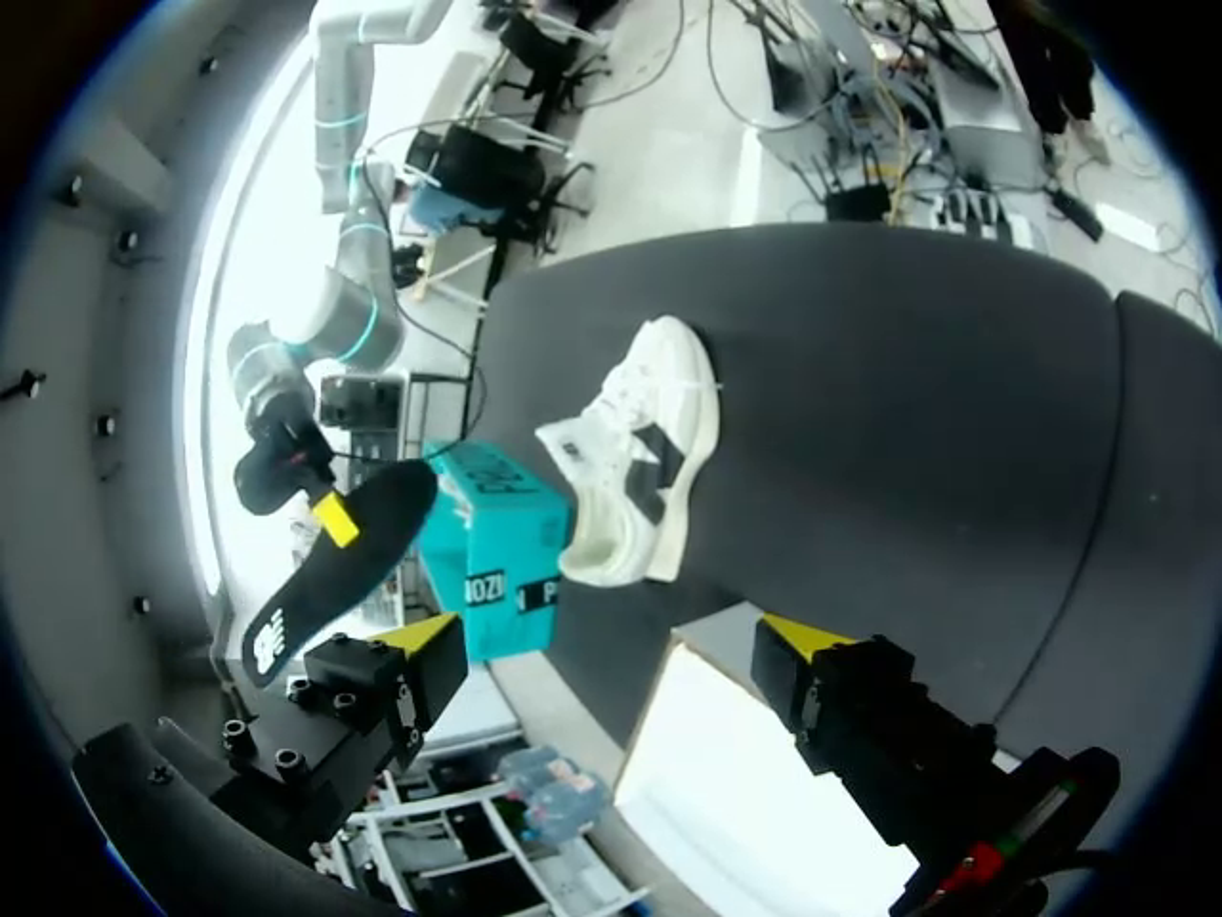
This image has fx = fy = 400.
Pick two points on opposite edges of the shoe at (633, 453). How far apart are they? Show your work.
Physical size: about 23.5 cm
Endpoints: (618, 363), (656, 580)
Size in the image = sqrt((656 - 618)^2 + (580 - 363)^2) = 220 px
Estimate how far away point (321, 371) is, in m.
2.368
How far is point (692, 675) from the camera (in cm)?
28.3
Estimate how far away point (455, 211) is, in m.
1.819
